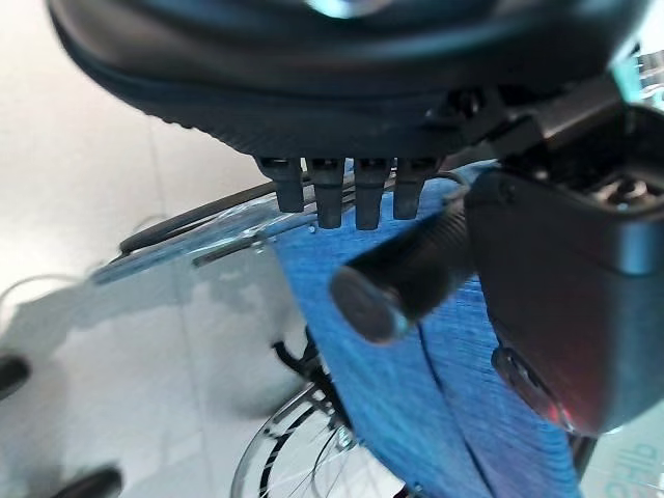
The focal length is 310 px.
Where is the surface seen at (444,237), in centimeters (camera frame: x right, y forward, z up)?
(3.6, 11.4, 0.8)

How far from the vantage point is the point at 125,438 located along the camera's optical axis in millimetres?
592

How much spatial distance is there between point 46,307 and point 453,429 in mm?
668

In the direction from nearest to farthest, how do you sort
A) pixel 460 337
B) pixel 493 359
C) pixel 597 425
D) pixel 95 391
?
pixel 597 425, pixel 493 359, pixel 460 337, pixel 95 391

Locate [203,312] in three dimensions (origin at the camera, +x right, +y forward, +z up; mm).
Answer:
(-313, 691, -116)

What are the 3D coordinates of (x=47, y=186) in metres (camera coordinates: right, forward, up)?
(-0.520, 0.545, 0.128)

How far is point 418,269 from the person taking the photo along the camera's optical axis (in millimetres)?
106

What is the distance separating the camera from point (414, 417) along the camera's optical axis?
404mm

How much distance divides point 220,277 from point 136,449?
36.3cm

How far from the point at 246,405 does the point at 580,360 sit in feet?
2.594

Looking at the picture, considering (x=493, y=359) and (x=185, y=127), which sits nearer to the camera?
(x=185, y=127)

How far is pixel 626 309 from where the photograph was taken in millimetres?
53

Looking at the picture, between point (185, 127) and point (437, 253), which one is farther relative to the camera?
point (437, 253)

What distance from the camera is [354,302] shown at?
0.111m

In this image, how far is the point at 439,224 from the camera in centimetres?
11.8

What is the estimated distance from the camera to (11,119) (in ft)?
1.706

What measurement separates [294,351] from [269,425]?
0.178 metres

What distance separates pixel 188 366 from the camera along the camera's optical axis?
66.5 cm

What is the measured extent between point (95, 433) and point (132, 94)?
0.749 m

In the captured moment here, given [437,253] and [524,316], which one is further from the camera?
[437,253]

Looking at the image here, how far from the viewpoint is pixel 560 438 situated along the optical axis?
0.245 m

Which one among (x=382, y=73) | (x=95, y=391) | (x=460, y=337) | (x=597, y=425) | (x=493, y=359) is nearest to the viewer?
(x=382, y=73)

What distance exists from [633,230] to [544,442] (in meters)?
0.284
